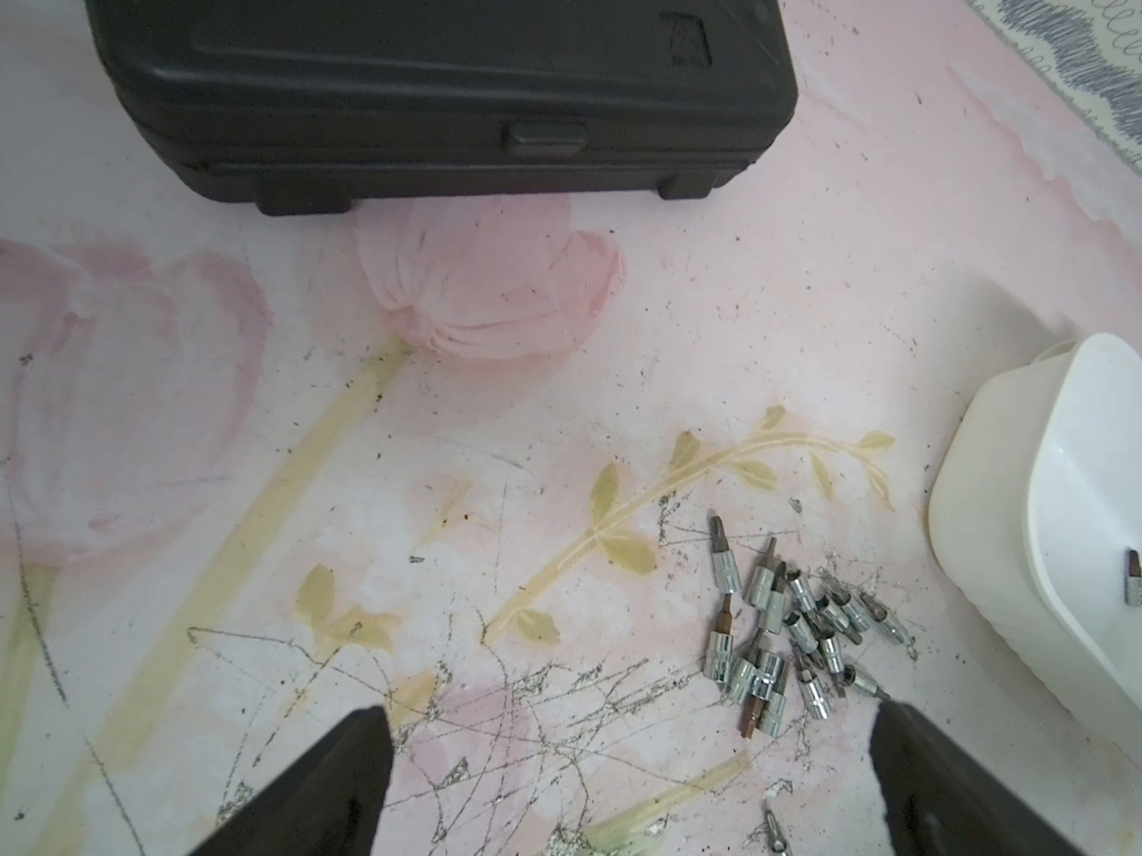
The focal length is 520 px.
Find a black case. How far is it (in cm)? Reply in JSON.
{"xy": [301, 106], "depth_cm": 14.3}
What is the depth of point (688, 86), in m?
0.191
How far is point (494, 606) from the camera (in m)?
0.205
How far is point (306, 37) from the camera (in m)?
0.139
